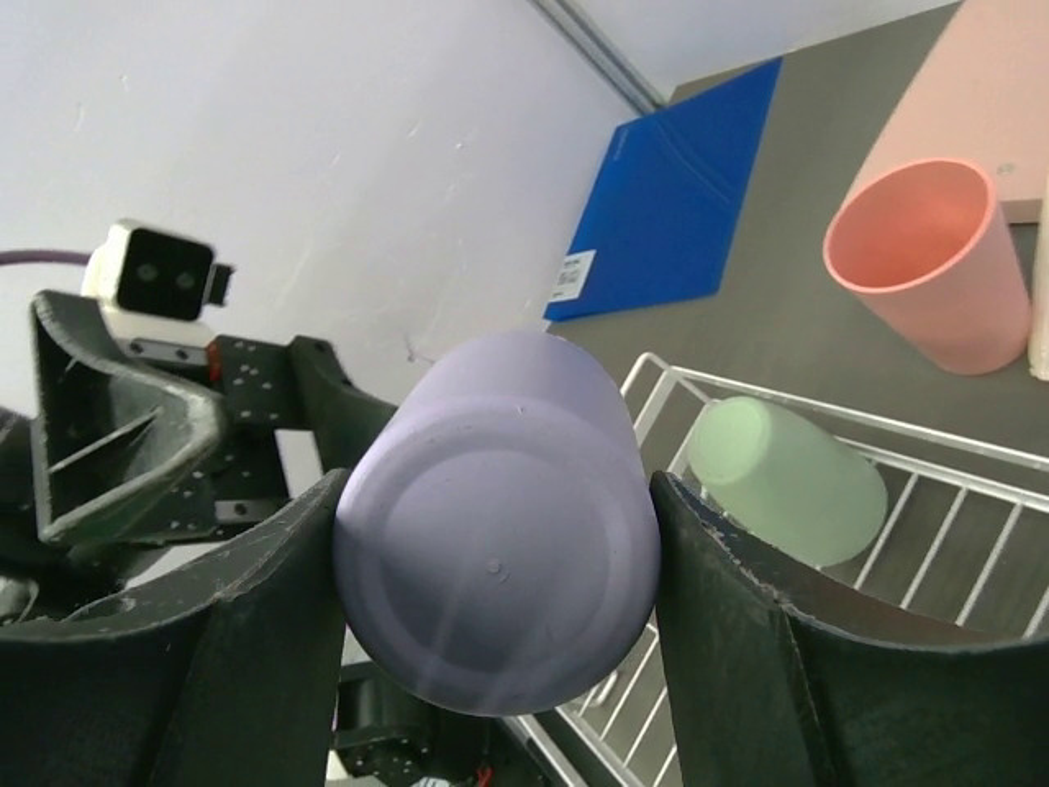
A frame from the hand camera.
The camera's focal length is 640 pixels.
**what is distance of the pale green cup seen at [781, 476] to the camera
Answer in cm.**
I'd say 32.9 cm.

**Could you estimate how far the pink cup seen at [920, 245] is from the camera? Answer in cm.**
Roughly 39.4 cm.

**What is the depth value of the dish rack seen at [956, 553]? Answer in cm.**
Roughly 37.3 cm from the viewpoint.

